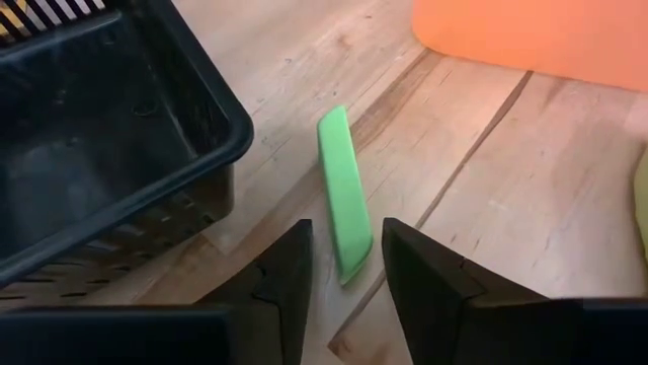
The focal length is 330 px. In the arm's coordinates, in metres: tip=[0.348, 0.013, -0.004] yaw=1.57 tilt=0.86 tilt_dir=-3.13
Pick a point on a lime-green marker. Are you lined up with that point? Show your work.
Lime-green marker: pixel (347, 206)
Spot straight below the gripper: (355, 238)
Offset right in the image: about -0.003 m
Offset up in the image: about 0.005 m
Image right, in the arm's axes = (cos(yaw), sin(yaw)) = (cos(1.57), sin(1.57)) = (0.001, 1.000)
Image up, in the arm's axes = (-sin(yaw), cos(yaw)) = (-1.000, 0.001)
Move = offset right * image right + offset up * image up = -0.003 * (0.001, 1.000) + 0.005 * (-1.000, 0.001) = (-0.005, -0.003) m
Target = tip + move = (0.348, 0.013) + (-0.005, -0.003) = (0.343, 0.010) m
Distance to move = sqrt((-0.005)^2 + (-0.003)^2) = 0.006 m
Lined up (within 0.02 m)? 0.006 < 0.02, so yes
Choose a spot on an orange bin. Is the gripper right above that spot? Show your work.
Orange bin: pixel (570, 39)
Spot straight below the gripper: (355, 238)
Offset right in the image: about 0.090 m
Offset up in the image: about 0.078 m
Image right, in the arm's axes = (cos(yaw), sin(yaw)) = (cos(1.57), sin(1.57)) = (0.001, 1.000)
Image up, in the arm's axes = (-sin(yaw), cos(yaw)) = (-1.000, 0.001)
Move = offset right * image right + offset up * image up = 0.090 * (0.001, 1.000) + 0.078 * (-1.000, 0.001) = (-0.078, 0.090) m
Target = tip + move = (0.348, 0.013) + (-0.078, 0.090) = (0.270, 0.103) m
Distance to move = sqrt((-0.078)^2 + 0.090^2) = 0.119 m
Lined up (within 0.02 m)? 0.119 >= 0.02, so no
